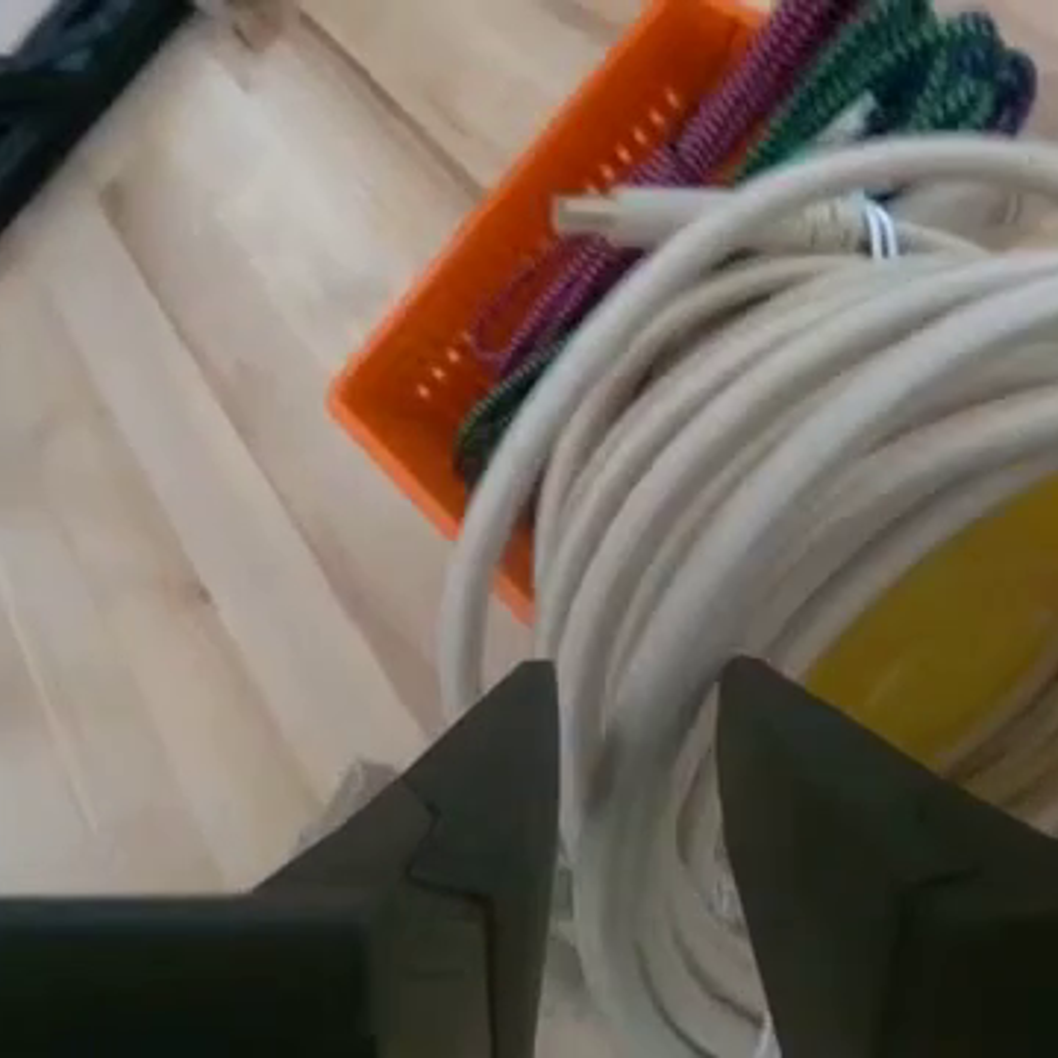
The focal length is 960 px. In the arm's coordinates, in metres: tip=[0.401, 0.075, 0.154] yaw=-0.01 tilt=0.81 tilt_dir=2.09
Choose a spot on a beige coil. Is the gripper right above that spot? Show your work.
Beige coil: pixel (645, 636)
Going straight down, the gripper lands at: (641, 696)
Offset right in the image ≈ 0.001 m
Offset up in the image ≈ 0.006 m
Image right, in the arm's axes = (cos(yaw), sin(yaw)) = (cos(-0.01), sin(-0.01)) = (1.000, -0.010)
Image up, in the arm's axes = (-sin(yaw), cos(yaw)) = (0.010, 1.000)
Move = offset right · image right + offset up · image up = 0.001 · (1.000, -0.010) + 0.006 · (0.010, 1.000) = (0.001, 0.006) m
Goal = tip + move = (0.401, 0.075) + (0.001, 0.006) = (0.402, 0.081) m
Length of the move = √(0.001² + 0.006²) = 0.006 m
Lined up (within 0.02 m)? 0.006 < 0.02, so yes
